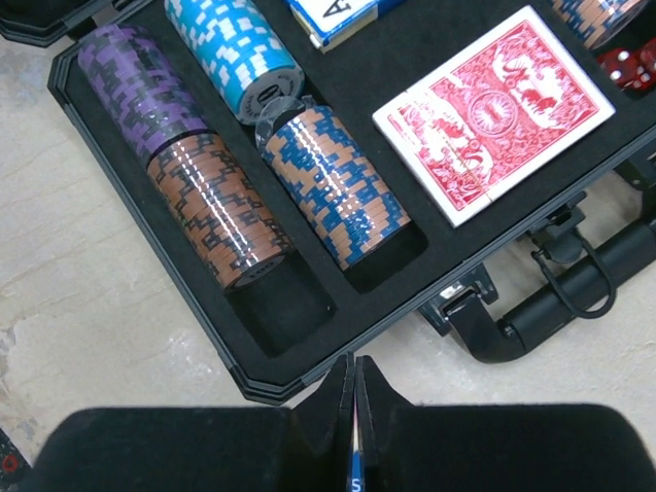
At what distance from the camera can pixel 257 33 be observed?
0.21m

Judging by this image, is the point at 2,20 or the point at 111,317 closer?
the point at 2,20

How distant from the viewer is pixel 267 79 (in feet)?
0.68

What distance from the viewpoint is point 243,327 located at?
21.0 cm

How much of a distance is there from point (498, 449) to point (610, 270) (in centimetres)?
23.2

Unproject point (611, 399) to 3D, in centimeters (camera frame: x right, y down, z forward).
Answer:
(15.5, 8.5, 23.1)

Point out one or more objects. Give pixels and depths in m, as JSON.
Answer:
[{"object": "red deck", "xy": [494, 112], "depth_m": 0.199}]

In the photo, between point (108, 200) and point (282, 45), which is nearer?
point (282, 45)

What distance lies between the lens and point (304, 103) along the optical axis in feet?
0.69

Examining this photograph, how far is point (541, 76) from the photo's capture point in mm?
198

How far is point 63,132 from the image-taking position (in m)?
0.29

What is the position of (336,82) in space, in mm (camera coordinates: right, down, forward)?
(4, -78, 215)

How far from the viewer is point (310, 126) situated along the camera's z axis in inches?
7.83

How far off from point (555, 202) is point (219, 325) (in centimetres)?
16.5

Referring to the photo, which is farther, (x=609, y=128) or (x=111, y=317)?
(x=111, y=317)

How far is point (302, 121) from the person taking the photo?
0.20 m

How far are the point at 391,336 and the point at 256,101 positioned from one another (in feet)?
0.47

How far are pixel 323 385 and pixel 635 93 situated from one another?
0.21 m
